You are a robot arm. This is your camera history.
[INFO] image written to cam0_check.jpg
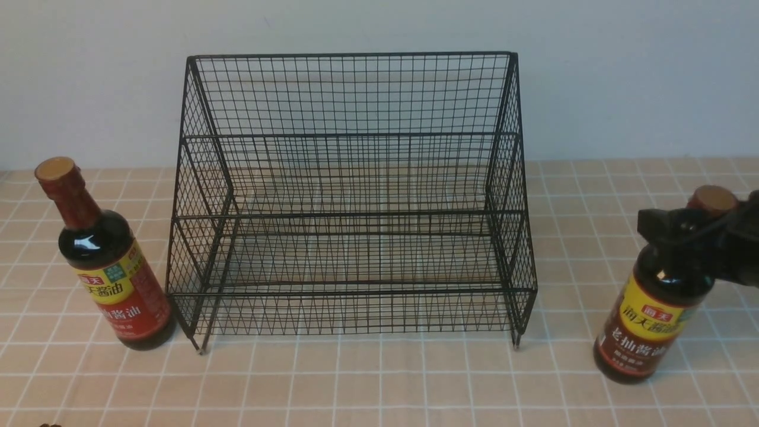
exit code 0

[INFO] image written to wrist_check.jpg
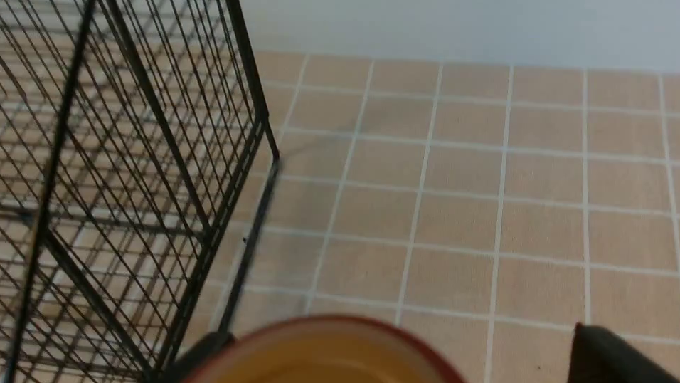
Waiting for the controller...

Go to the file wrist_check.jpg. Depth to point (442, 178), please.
approx. 40.7 cm
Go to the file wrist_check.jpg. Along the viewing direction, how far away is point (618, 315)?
approx. 33.7 cm
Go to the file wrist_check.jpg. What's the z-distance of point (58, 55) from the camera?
approx. 50.8 cm
